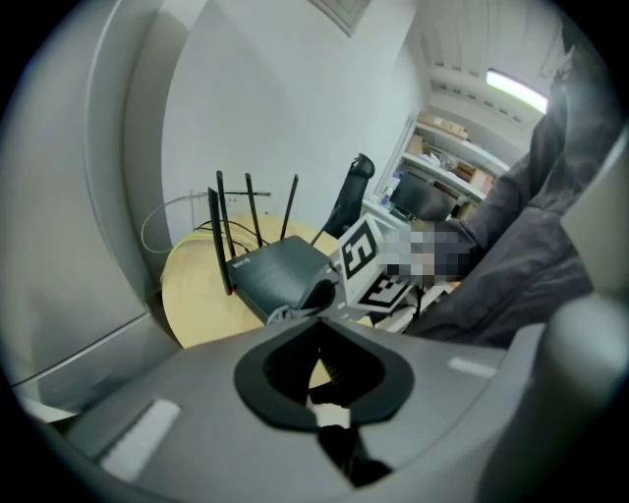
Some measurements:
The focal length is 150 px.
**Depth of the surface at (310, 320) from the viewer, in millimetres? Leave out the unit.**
100

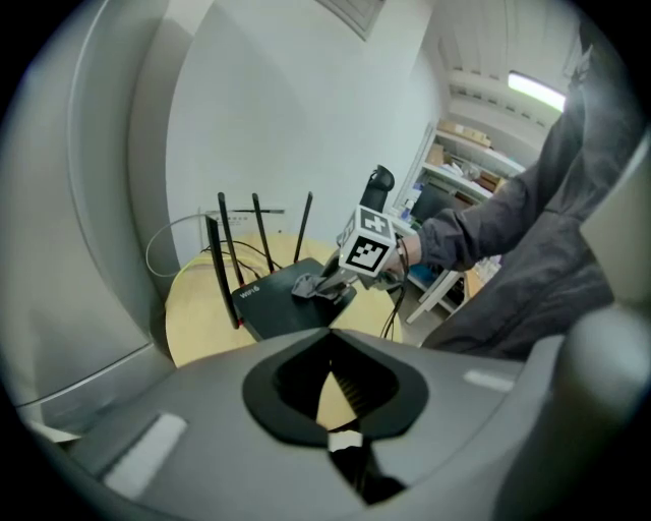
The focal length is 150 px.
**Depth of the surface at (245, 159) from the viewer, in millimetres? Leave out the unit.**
385

